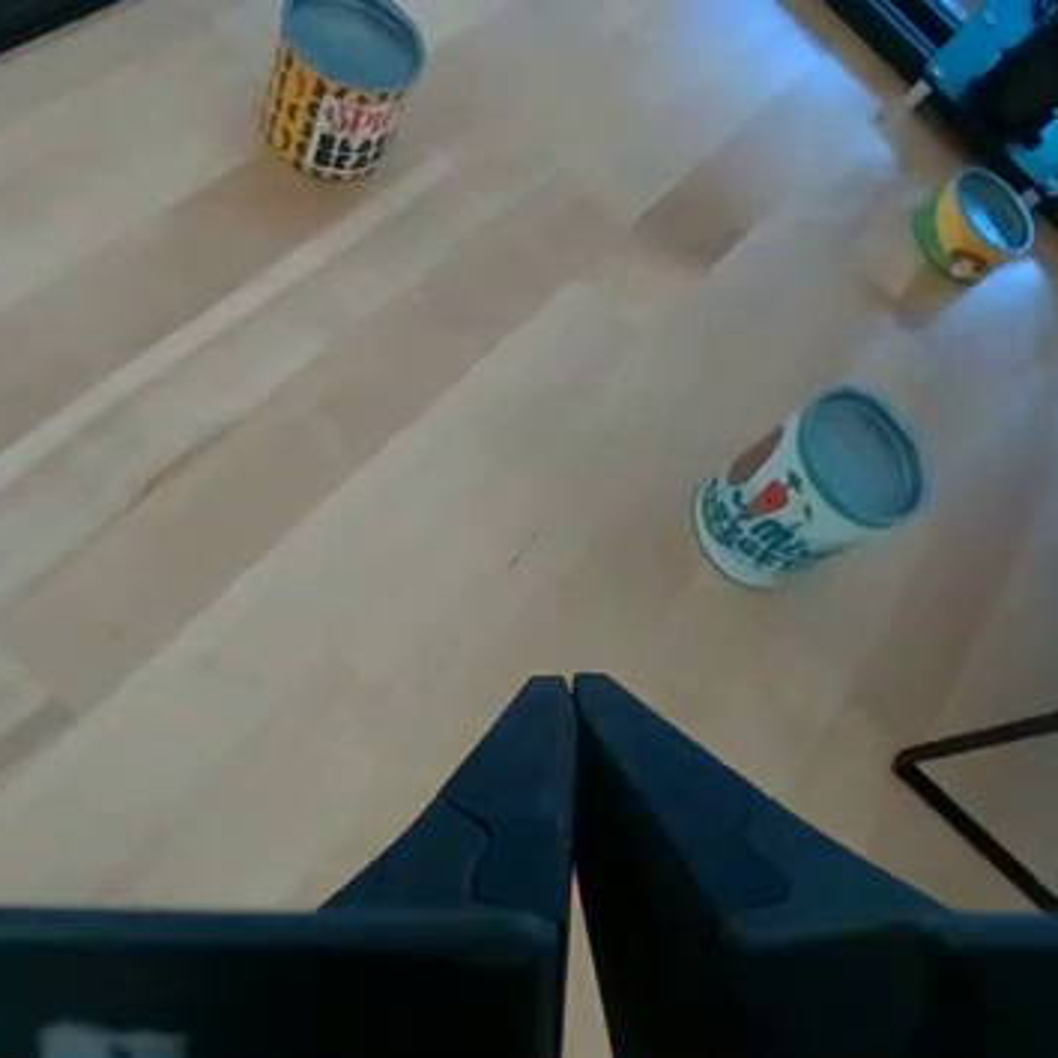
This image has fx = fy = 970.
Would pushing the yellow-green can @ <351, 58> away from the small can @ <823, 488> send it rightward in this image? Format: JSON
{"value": "no"}
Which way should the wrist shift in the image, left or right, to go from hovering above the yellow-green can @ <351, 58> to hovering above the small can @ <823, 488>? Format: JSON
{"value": "right"}
